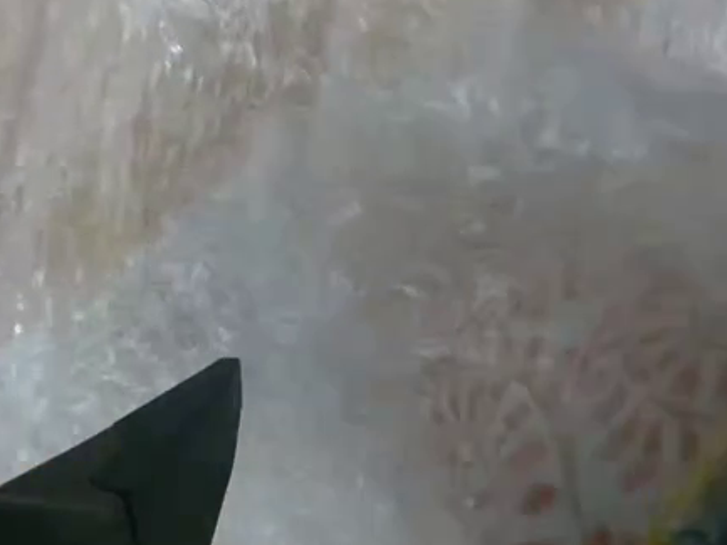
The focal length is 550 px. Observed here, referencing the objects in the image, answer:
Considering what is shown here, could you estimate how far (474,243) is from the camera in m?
0.119

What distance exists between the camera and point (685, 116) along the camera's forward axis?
118 mm

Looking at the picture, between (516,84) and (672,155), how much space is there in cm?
3.5

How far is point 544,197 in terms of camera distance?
11.8 centimetres

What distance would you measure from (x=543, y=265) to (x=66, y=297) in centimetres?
11.5

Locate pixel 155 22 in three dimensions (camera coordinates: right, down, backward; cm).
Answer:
(-5.2, -6.2, -13.1)

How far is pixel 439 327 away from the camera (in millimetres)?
118

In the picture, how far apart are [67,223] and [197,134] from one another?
0.040 meters

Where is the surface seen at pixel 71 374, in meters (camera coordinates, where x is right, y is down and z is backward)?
(-0.077, 0.027, -0.136)

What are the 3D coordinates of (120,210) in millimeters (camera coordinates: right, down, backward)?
(-62, -16, -134)

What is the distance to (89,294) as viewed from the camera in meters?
0.134

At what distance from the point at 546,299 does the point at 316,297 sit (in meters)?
0.048

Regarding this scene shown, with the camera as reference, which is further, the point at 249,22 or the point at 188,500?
the point at 249,22

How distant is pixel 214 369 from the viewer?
0.308 ft

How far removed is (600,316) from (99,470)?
97 mm

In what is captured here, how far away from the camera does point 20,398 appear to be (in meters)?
0.133

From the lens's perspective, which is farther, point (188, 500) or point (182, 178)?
point (182, 178)

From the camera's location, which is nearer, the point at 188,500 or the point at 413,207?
the point at 188,500

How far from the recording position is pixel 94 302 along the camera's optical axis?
135 millimetres

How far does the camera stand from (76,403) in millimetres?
137
